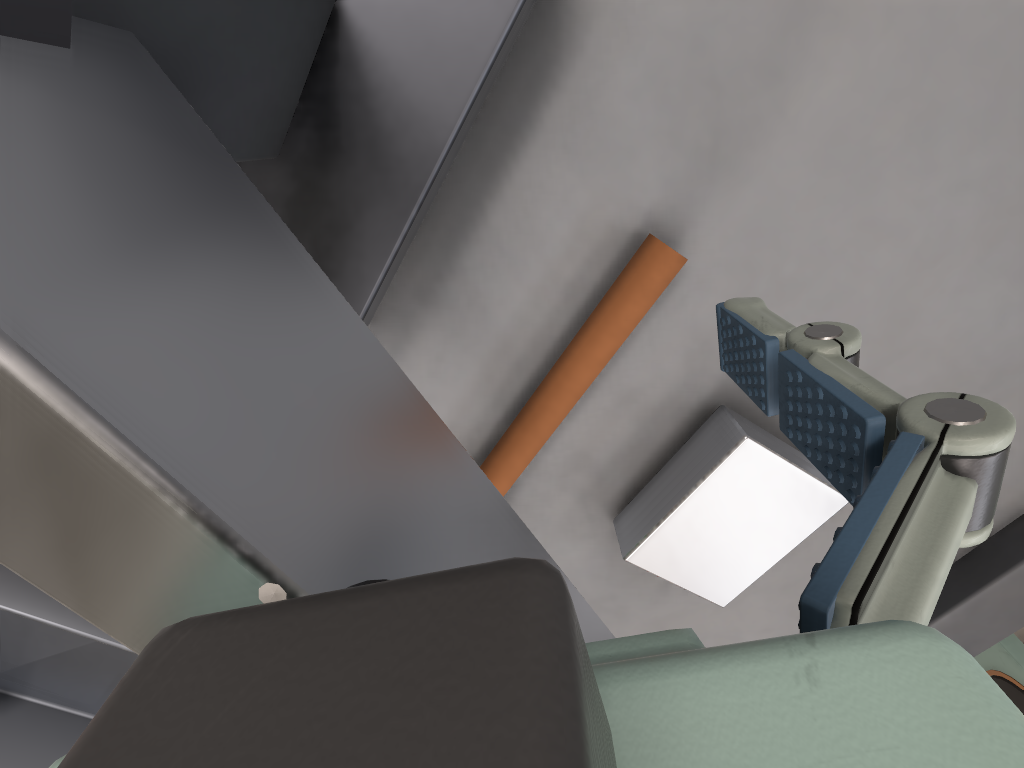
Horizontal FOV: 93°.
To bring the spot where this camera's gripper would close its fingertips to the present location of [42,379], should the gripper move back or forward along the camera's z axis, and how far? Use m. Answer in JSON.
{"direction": "back", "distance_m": 0.130}

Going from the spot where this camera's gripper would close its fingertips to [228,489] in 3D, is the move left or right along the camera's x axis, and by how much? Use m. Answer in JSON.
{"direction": "left", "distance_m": 0.032}

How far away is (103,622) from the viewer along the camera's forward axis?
0.055m

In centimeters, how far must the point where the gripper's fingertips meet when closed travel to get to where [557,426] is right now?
6.3

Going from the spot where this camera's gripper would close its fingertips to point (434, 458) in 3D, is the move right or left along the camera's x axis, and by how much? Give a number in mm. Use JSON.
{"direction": "left", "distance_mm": 17}

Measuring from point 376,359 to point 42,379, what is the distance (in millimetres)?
57

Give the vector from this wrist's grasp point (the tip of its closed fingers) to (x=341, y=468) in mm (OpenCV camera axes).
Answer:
(-26, 13, -101)

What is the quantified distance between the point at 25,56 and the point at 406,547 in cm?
7.8

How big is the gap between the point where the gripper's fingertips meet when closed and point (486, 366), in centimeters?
6.4

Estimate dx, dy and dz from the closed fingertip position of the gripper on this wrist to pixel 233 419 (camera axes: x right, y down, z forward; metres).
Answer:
(-0.035, 0.005, -0.114)

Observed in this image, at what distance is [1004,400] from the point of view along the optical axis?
243 millimetres

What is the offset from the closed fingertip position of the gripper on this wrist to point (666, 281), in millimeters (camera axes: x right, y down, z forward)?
(61, -41, 25)

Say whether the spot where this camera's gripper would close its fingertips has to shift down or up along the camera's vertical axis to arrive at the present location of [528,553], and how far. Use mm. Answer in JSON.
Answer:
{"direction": "down", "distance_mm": 41}

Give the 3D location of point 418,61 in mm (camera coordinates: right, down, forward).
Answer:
(-28, -95, 145)

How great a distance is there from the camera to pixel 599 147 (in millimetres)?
191

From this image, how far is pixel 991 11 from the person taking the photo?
0.172 m

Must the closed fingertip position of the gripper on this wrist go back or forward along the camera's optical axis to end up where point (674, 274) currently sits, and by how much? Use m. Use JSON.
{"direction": "forward", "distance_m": 0.024}

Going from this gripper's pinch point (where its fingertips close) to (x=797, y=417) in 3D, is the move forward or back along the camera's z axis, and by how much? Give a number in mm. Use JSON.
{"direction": "back", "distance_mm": 53}

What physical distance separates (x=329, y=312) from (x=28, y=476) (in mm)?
51

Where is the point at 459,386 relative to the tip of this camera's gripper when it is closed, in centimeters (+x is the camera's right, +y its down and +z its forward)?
(-2.7, 0.2, 6.6)
